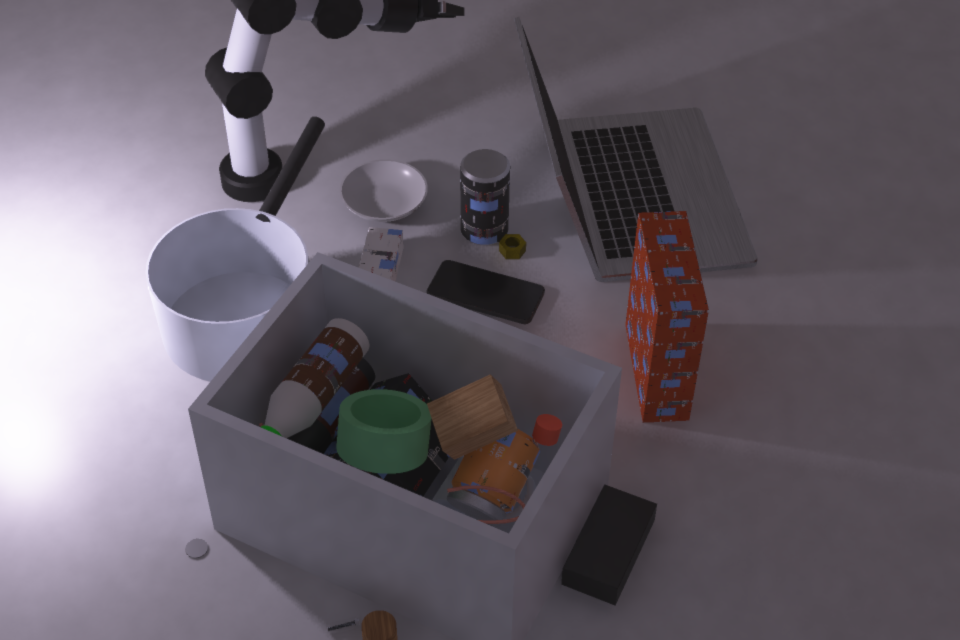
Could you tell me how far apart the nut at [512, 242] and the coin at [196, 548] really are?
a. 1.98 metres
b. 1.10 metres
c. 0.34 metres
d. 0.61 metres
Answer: d
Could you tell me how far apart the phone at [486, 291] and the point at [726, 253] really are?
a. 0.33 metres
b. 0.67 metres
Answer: a
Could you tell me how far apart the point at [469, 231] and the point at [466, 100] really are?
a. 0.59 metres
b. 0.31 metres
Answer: b
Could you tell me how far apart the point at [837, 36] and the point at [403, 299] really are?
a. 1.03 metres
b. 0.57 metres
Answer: a
